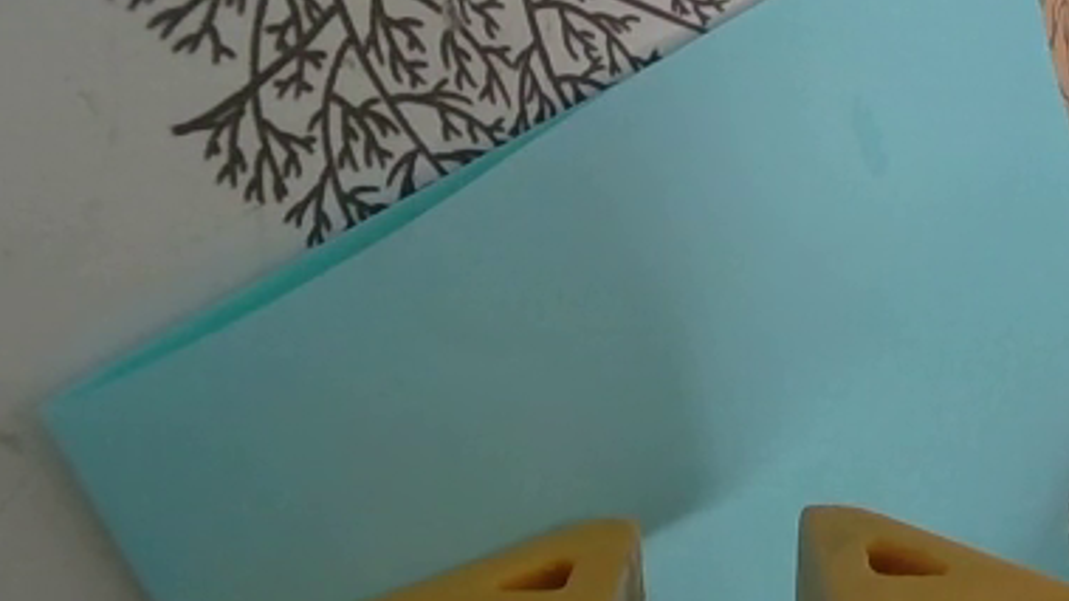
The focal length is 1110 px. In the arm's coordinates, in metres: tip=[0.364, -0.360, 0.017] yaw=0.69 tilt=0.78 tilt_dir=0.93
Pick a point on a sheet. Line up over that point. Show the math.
Sheet: at (768, 263)
Going straight down, the gripper lands at: (672, 536)
Offset right in the picture ≈ 0.012 m
Offset up in the picture ≈ 0.022 m
Picture right, in the arm's axes = (cos(yaw), sin(yaw)) = (cos(0.69), sin(0.69)) = (0.771, 0.637)
Picture up, in the arm's axes = (-sin(yaw), cos(yaw)) = (-0.637, 0.771)
Move = offset right × picture right + offset up × picture up = 0.012 × (0.771, 0.637) + 0.022 × (-0.637, 0.771) = (-0.005, 0.025) m
New position = tip + move = (0.364, -0.360) + (-0.005, 0.025) = (0.359, -0.335) m
Distance to move = √((-0.005)² + 0.025²) = 0.025 m
Already lined up (within 0.02 m)? 0.025 ≥ 0.02, so no
